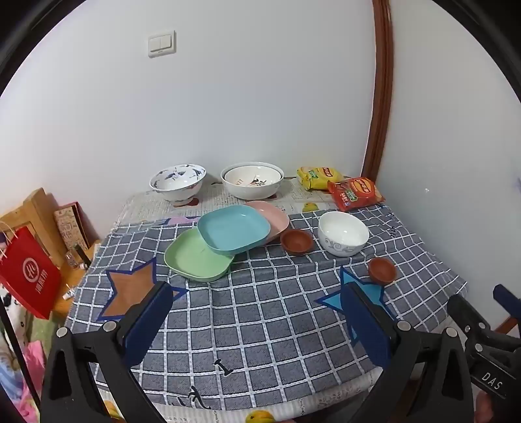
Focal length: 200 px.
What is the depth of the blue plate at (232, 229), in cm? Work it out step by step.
Actual size ≈ 13.9 cm
Opposite edges: (204, 240), (264, 217)
Size in pixels = √((264 − 204)² + (240 − 217)²) = 64 px
Depth = focal length × actual size ÷ size in pixels = 200 × 13.9 ÷ 64 = 43.4 cm
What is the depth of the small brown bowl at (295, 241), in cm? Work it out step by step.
Actual size ≈ 7.2 cm
Opposite edges: (280, 240), (312, 244)
Size in pixels = √((312 − 280)² + (244 − 240)²) = 32 px
Depth = focal length × actual size ÷ size in pixels = 200 × 7.2 ÷ 32 = 45.0 cm
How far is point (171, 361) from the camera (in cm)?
24.1
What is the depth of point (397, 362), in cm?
4.6
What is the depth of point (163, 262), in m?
0.400
